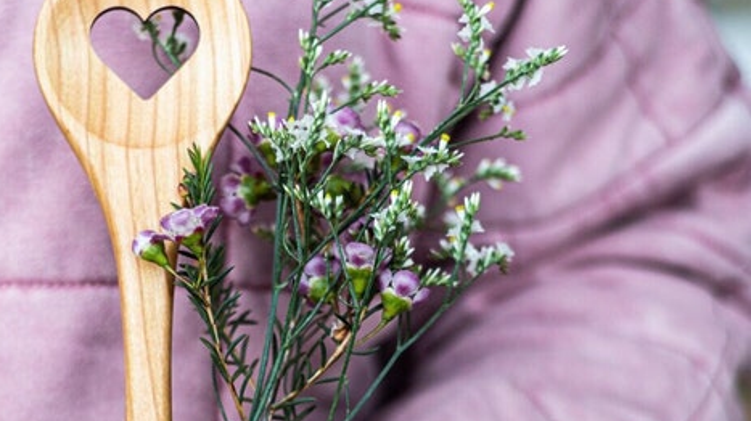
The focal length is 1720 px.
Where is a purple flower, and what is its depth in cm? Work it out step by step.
Position in the image: (243, 190)
Endpoints: (233, 219), (253, 158)
Size in the image = sqrt((253 - 233)^2 + (219 - 158)^2) = 64 px
Real size: about 1.7 cm
Depth = focal length * real size / size in the image = 1720 * 1.7 / 64 = 45.7 cm
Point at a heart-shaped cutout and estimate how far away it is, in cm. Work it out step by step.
Position in the image: (145, 45)
Endpoints: (92, 45), (196, 45)
Size in the image = 196 - 92 = 104 px
Real size: about 3.1 cm
Depth = focal length * real size / size in the image = 1720 * 3.1 / 104 = 51.3 cm
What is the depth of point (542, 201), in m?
0.60
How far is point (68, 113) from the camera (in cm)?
43.8
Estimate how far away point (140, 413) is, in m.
0.43
